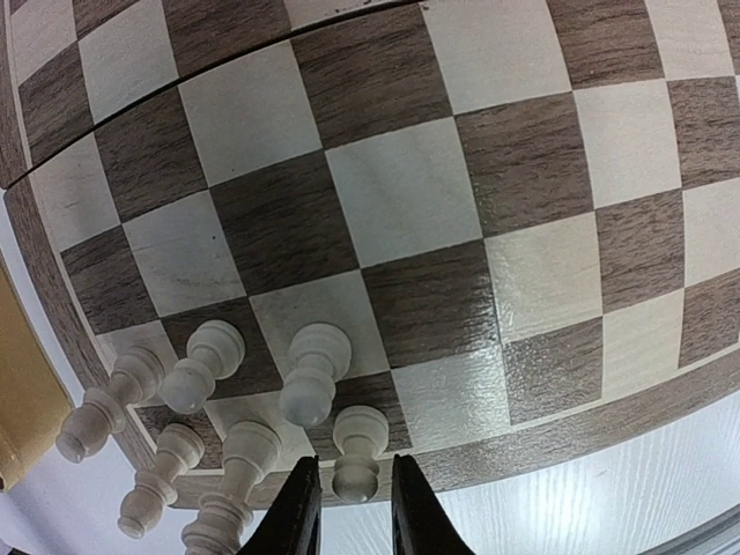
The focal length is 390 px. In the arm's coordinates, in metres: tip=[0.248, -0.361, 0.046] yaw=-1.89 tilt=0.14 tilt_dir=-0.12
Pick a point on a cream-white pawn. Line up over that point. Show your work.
Cream-white pawn: pixel (137, 375)
Spot straight below the gripper: (358, 474)
Offset right in the image ≈ -0.066 m
Offset up in the image ≈ 0.019 m
Image right, in the arm's axes = (cos(yaw), sin(yaw)) = (cos(-1.89), sin(-1.89)) = (-0.314, -0.949)
Image up, in the arm's axes = (-sin(yaw), cos(yaw)) = (0.949, -0.314)
Move = offset right × image right + offset up × image up = -0.066 × (-0.314, -0.949) + 0.019 × (0.949, -0.314) = (0.039, 0.057) m
New position = tip + move = (0.248, -0.361) + (0.039, 0.057) = (0.287, -0.304) m
Length of the move = √(0.039² + 0.057²) = 0.069 m
Lined up already (within 0.02 m)? 0.069 ≥ 0.02, so no
